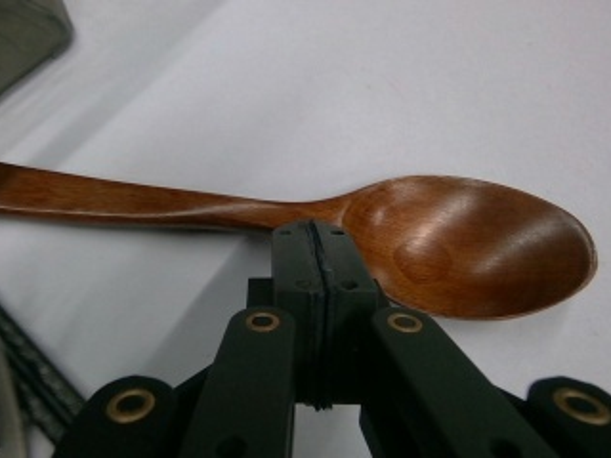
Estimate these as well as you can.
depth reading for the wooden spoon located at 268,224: 0.102 m.
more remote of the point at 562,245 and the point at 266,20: The point at 266,20.
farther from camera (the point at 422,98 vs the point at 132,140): The point at 422,98.
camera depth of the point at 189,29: 0.151 m.
